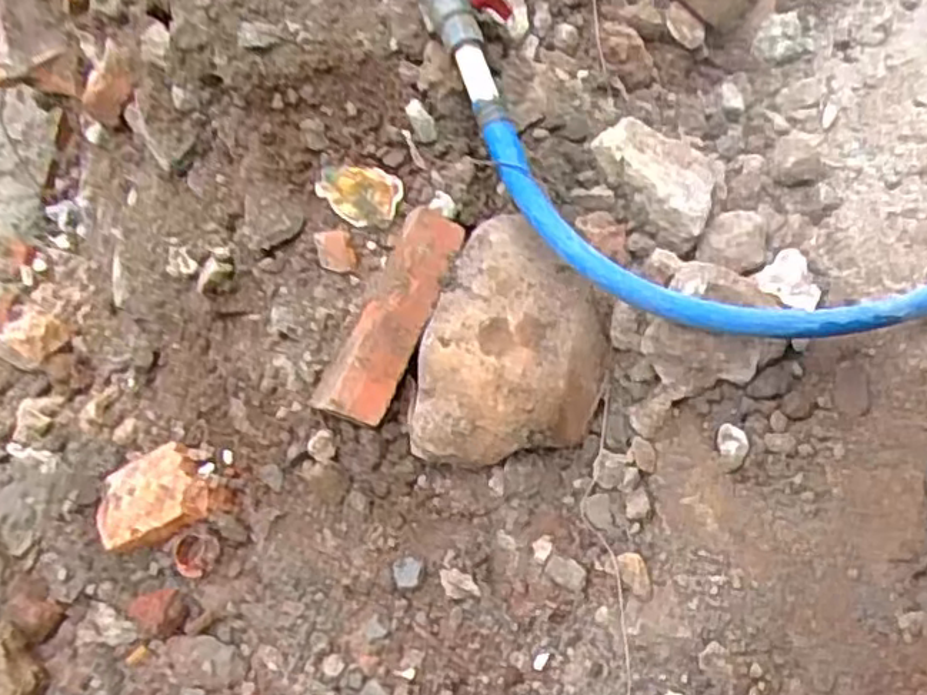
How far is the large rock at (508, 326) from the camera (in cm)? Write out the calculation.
Edges: (498, 214), (498, 462)
Actual span ≈ 21.5 cm
Span in pixels = 462 − 214 = 248 px
Focal length ≈ 820 px
Distance = focal length × actual span ÷ span in pixels = 820 × 21.5 ÷ 248 = 71.1 cm
